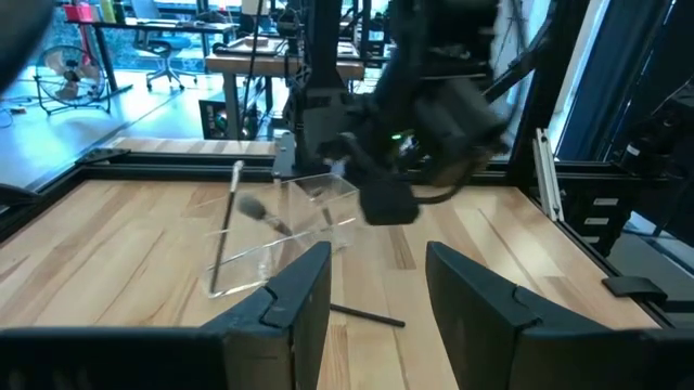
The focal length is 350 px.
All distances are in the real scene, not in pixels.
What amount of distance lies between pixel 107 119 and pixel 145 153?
325.0 cm

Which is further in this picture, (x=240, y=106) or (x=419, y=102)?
(x=240, y=106)

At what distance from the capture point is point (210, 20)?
3485 millimetres

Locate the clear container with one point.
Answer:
(284,230)

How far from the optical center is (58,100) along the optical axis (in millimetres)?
3357

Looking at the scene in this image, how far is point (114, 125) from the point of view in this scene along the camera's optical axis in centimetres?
307.3

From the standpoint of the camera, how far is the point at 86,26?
132.47 inches

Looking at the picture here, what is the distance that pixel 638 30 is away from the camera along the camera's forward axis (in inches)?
87.95

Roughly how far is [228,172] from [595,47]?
303.5 cm

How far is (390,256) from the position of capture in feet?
1.430

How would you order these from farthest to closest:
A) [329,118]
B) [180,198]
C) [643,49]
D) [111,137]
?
[111,137] > [643,49] > [180,198] > [329,118]

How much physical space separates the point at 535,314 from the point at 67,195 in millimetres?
639

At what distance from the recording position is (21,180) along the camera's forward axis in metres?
2.163

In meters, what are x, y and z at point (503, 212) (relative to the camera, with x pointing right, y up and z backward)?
(0.239, -0.022, -0.542)

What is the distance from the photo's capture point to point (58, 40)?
3284mm

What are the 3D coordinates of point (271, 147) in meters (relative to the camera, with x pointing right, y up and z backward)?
(-0.156, 0.102, -0.706)

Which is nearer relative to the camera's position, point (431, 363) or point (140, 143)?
point (431, 363)

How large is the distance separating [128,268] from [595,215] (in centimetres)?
75.6
